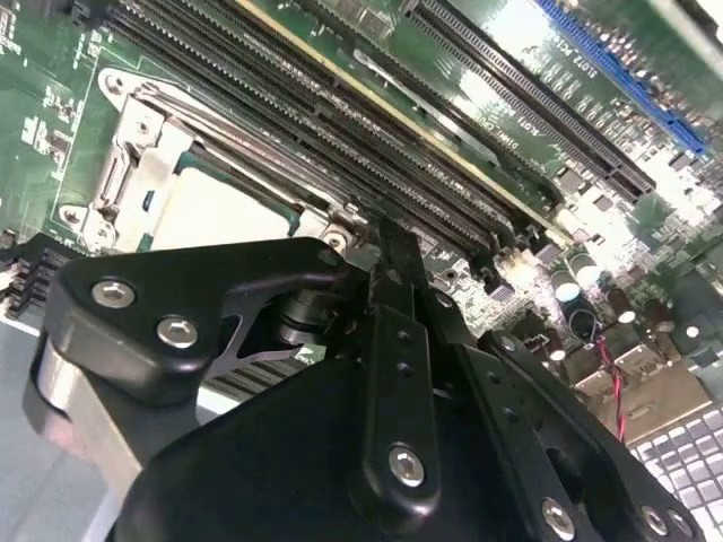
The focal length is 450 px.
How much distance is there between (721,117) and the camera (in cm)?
8.6

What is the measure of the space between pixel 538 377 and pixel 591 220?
0.07m

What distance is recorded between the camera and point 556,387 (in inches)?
4.21

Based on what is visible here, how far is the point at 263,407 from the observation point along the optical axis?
7.0 cm

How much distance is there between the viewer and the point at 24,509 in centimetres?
15.3

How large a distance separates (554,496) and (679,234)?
126mm

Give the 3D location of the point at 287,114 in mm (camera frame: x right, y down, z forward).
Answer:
(-22, -46, 134)

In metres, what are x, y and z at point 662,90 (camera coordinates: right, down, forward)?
(0.065, -0.038, 0.094)

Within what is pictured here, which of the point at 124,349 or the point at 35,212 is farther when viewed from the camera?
the point at 35,212

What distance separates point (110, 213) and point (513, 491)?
150 mm

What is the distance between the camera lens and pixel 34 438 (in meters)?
0.17

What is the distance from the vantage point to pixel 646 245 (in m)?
0.16

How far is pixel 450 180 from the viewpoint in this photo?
0.471 ft

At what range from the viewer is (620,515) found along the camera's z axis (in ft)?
0.26

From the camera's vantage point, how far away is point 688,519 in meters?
0.08

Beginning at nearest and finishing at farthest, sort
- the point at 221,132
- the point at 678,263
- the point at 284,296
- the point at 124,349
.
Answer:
the point at 124,349 → the point at 284,296 → the point at 221,132 → the point at 678,263

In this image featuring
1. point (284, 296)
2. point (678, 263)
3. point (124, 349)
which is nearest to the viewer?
point (124, 349)

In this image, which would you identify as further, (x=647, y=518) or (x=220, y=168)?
(x=220, y=168)

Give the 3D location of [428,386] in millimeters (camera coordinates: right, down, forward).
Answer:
(12, 21, 81)

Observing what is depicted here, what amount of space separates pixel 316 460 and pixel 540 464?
0.04 meters

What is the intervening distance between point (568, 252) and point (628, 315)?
0.105 ft

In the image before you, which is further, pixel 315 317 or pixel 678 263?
pixel 678 263

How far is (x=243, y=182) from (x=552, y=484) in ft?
0.39
